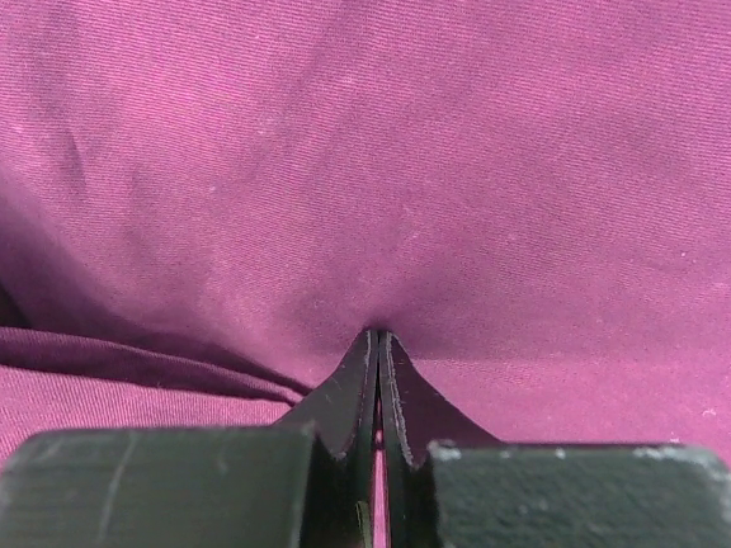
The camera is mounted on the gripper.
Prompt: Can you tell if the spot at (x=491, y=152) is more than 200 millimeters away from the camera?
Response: no

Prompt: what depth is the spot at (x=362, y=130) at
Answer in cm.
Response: 11.4

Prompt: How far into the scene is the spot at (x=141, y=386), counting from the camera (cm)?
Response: 13.8

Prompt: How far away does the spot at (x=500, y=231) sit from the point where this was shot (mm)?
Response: 122

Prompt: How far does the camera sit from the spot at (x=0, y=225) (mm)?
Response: 138

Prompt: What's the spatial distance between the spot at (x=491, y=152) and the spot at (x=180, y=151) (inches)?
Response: 2.9

